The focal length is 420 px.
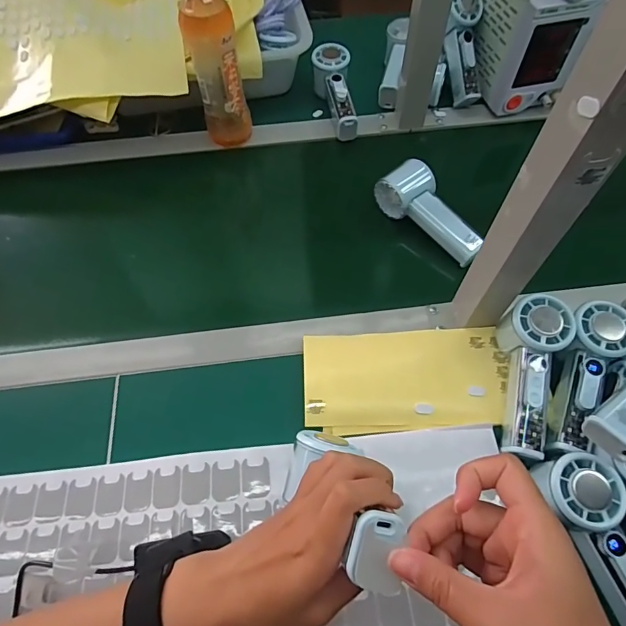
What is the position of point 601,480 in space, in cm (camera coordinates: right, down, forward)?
(23.1, 13.4, 33.9)

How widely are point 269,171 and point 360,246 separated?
343mm

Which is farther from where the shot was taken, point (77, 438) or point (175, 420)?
point (175, 420)

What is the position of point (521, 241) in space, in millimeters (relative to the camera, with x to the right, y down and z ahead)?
(166, -57, 336)

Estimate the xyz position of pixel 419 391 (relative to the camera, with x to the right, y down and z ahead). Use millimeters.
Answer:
(108, 79, 428)

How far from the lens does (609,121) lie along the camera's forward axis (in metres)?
0.244

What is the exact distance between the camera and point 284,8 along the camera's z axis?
0.646 meters

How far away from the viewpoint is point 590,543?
0.338 m

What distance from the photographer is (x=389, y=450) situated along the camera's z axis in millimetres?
399

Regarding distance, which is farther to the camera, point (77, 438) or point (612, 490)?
point (77, 438)

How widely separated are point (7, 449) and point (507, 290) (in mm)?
548

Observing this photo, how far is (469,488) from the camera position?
22.8cm

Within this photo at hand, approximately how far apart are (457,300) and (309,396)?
202mm

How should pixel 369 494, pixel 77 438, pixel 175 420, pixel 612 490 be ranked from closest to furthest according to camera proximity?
pixel 369 494, pixel 612 490, pixel 77 438, pixel 175 420

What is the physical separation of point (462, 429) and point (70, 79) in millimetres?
632

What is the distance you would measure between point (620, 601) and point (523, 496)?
0.215 m

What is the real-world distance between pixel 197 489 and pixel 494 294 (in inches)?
13.16

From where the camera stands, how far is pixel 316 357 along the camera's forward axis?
442 millimetres

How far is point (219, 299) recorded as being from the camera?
1.309 m

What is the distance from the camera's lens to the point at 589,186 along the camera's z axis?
0.950ft

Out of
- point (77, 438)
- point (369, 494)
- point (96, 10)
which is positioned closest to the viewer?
point (369, 494)

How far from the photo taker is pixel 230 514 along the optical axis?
0.367 meters

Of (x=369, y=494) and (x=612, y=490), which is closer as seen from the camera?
(x=369, y=494)
